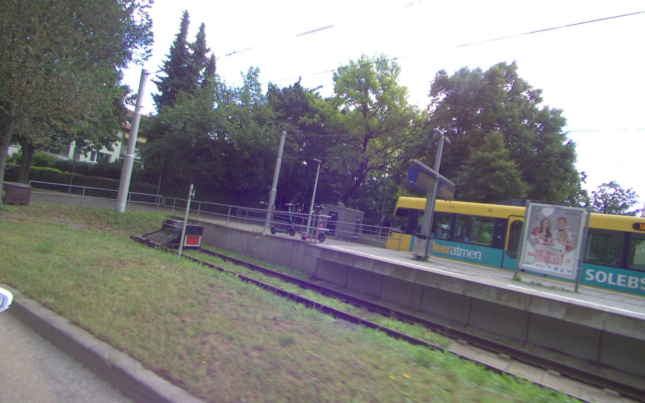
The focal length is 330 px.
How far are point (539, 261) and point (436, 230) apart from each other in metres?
7.94

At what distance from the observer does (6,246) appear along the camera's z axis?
5.68m

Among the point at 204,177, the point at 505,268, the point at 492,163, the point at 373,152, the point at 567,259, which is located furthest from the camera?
the point at 373,152

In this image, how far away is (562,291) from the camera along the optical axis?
27.6 feet

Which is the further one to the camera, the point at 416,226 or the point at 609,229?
the point at 416,226

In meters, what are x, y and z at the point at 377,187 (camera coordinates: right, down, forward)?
(8.79, -3.59, 54.50)

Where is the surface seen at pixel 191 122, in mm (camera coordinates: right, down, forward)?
(-8916, -5713, 22380)

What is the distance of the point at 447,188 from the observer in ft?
39.9

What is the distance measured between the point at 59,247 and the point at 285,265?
6.79 meters

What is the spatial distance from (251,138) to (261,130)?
159cm

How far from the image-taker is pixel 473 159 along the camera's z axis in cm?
1998

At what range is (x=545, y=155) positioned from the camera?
19.5 meters

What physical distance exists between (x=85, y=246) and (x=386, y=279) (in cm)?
711

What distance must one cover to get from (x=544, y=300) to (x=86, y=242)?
9.29 metres

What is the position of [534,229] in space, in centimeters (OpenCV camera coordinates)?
(603, 53, 950)

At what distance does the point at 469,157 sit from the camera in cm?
2163

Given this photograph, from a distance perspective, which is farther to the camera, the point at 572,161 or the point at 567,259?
the point at 572,161

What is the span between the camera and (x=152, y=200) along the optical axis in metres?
24.6

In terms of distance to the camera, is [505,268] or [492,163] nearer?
[505,268]

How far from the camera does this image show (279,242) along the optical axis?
12.1m

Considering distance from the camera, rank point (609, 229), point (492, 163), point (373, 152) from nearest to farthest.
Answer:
point (609, 229)
point (492, 163)
point (373, 152)

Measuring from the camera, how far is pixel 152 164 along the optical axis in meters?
27.3

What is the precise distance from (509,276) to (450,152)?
1329 centimetres
